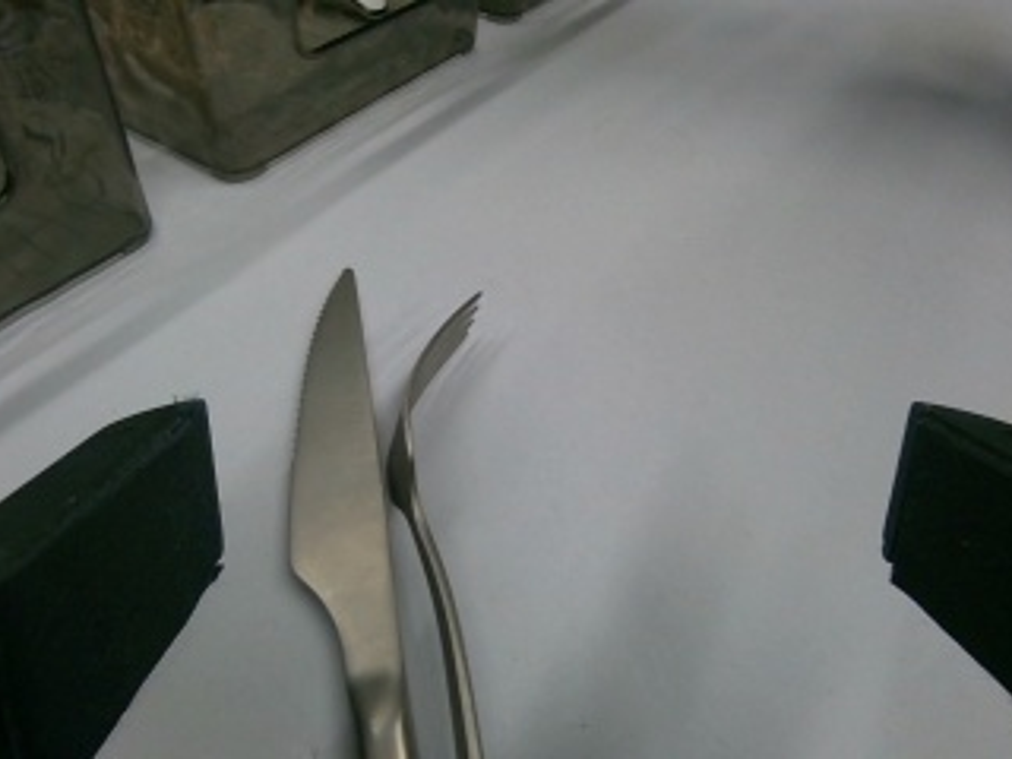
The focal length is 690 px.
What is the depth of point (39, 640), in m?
0.056
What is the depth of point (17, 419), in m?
0.164
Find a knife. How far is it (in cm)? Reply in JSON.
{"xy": [339, 501], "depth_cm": 15.6}
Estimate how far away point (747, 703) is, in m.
0.136
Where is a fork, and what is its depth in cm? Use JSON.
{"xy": [447, 339], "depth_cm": 17.8}
